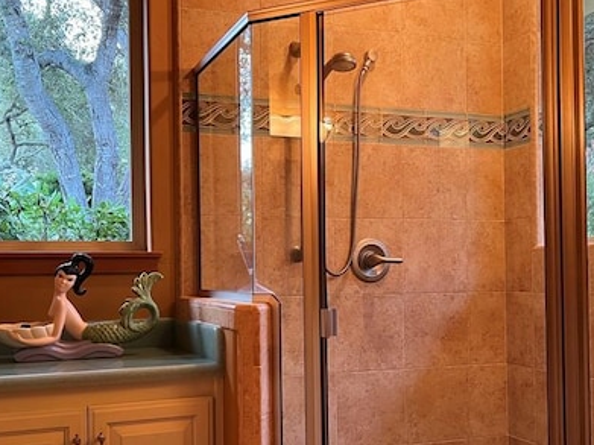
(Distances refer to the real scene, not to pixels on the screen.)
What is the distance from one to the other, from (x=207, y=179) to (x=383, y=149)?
0.59 meters

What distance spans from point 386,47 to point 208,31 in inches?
24.8

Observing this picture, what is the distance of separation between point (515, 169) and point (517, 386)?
693 millimetres

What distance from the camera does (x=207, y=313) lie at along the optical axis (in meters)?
2.07

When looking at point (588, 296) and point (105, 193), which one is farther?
point (105, 193)

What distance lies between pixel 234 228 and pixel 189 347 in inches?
15.7

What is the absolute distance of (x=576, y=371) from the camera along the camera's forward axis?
171cm

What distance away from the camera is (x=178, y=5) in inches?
95.7

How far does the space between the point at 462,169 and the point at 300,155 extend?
0.67 meters

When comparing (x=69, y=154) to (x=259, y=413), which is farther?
(x=69, y=154)

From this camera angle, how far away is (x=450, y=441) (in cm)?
235

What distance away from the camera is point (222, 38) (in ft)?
7.55

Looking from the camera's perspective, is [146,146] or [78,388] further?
[146,146]

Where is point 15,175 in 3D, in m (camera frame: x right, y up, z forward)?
(-0.92, 0.15, 2.29)

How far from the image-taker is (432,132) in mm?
2395

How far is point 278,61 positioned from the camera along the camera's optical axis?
2091 mm

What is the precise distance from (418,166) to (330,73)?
0.49 metres

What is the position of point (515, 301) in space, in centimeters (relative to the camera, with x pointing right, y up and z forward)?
(70, -25, 226)

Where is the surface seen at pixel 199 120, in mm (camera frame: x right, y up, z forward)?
(-332, 344, 2409)

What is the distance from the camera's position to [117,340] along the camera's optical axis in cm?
213

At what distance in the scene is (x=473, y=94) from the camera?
2406 millimetres
